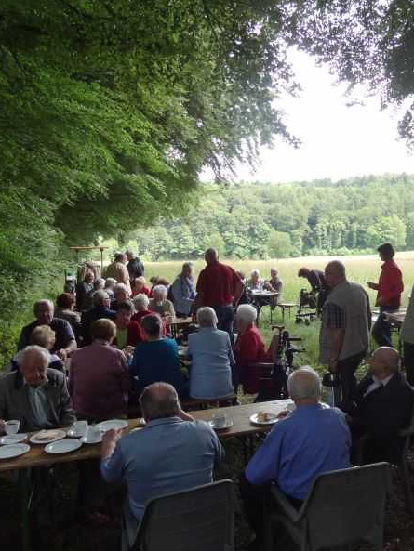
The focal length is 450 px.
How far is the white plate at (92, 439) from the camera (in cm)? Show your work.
Endpoints: (81, 440), (102, 437)
True size: about 13.2 cm
Size in the image = sqrt((102 - 81)^2 + (440 - 437)^2) = 21 px
Depth = focal length * true size / size in the image = 450 * 13.2 / 21 = 282.9 cm
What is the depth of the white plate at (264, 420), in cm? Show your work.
Endpoints: (249, 420), (279, 419)
True size: about 19.9 cm
Size in the image = sqrt((279 - 249)^2 + (420 - 419)^2) = 30 px
Depth = focal length * true size / size in the image = 450 * 19.9 / 30 = 298.5 cm
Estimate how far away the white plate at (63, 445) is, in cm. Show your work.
Endpoints: (44, 451), (82, 441)
True size: about 22.9 cm
Size in the image = sqrt((82 - 44)^2 + (451 - 441)^2) = 39 px
Depth = focal length * true size / size in the image = 450 * 22.9 / 39 = 264.2 cm
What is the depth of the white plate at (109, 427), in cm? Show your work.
Endpoints: (96, 427), (127, 421)
True size: about 21.0 cm
Size in the image = sqrt((127 - 96)^2 + (427 - 421)^2) = 32 px
Depth = focal length * true size / size in the image = 450 * 21.0 / 32 = 295.3 cm
